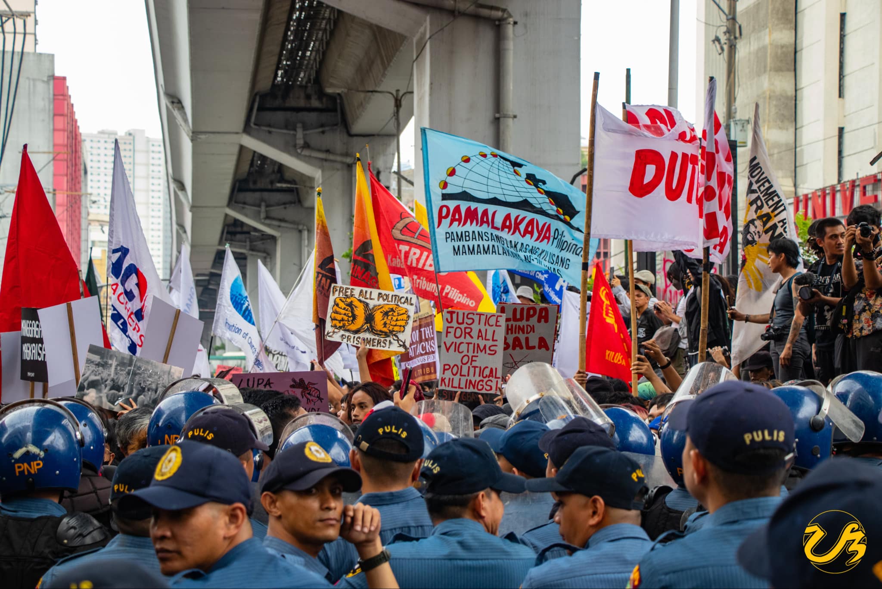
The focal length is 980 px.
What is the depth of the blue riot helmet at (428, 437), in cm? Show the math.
Opposite edges: (418, 418), (425, 458)
Physical size ≈ 20.2 cm
Size in the image = sqrt((425 - 418)^2 + (458 - 418)^2) = 41 px
Distance = focal length * physical size / size in the image = 980 * 20.2 / 41 = 482.8 cm
